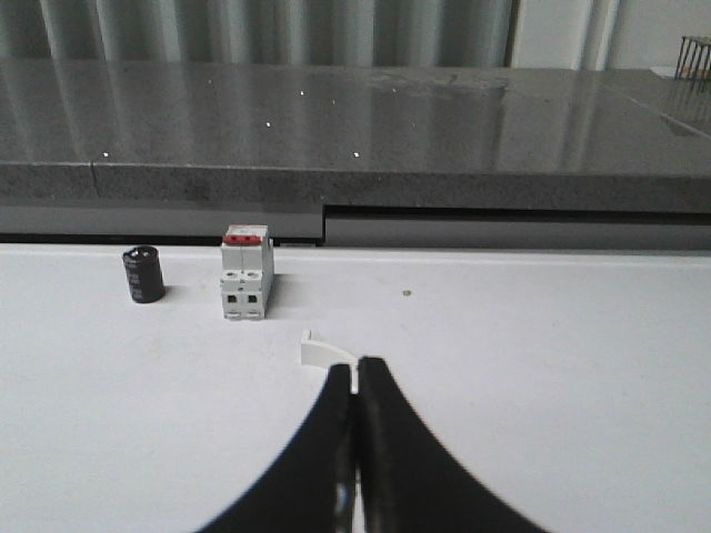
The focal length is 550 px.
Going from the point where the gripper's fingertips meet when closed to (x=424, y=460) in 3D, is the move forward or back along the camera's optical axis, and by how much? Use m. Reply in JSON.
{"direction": "back", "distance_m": 0.041}

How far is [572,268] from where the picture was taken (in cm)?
57.5

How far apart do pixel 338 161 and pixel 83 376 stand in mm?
307

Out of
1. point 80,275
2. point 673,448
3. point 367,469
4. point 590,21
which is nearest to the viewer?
point 367,469

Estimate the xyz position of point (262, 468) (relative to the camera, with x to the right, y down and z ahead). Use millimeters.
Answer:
(-56, 136, 348)

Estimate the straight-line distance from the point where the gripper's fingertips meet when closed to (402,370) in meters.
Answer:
0.32

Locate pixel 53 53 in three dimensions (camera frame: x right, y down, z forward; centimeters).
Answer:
(-55.2, -37.1, 102.3)

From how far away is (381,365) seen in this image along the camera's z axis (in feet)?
0.36

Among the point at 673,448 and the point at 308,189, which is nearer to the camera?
the point at 673,448

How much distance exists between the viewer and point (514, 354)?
44.9cm

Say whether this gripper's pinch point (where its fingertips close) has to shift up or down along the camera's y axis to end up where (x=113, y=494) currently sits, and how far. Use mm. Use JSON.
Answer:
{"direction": "down", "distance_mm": 112}

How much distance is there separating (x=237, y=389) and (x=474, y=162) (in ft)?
1.09

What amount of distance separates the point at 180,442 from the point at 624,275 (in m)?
0.45

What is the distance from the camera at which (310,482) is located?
71 millimetres

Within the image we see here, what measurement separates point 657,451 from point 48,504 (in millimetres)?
382

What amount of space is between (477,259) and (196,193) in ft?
1.00

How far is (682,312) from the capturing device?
0.51m

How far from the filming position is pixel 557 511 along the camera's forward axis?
324 mm

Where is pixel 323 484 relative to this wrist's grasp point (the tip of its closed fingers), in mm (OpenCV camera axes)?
(-7, -2, -46)

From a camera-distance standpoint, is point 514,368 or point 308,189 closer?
point 514,368

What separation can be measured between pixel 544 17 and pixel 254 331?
0.84 metres

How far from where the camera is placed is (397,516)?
0.06 metres

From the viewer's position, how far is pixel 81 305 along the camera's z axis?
1.641ft

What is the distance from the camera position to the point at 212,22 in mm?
1007

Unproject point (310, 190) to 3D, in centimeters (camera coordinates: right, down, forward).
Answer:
(-4.2, -6.5, 55.9)

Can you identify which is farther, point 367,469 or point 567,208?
point 567,208

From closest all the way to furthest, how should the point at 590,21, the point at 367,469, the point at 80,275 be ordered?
the point at 367,469
the point at 80,275
the point at 590,21
